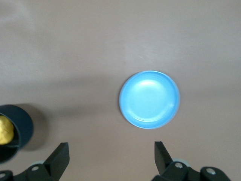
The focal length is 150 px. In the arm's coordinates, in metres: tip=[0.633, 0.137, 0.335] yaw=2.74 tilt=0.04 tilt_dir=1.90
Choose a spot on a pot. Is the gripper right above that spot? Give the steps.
Pot: pixel (17, 126)
Going straight down, the gripper lands at: (114, 94)
Error right in the image ≈ -0.281 m
Error up in the image ≈ -0.073 m
Image right, in the arm's axes = (cos(yaw), sin(yaw)) = (cos(2.74), sin(2.74)) = (-0.920, 0.391)
Image up, in the arm's axes = (-sin(yaw), cos(yaw)) = (-0.391, -0.920)
Move = error right · image right + error up · image up = -0.281 · (-0.920, 0.391) + (-0.073) · (-0.391, -0.920) = (0.287, -0.043) m
New position = tip + move = (0.633, 0.137) + (0.287, -0.043) = (0.920, 0.094) m
Distance to move = √(0.287² + (-0.043)²) = 0.290 m
Lined up (within 0.02 m)? 0.290 ≥ 0.02, so no
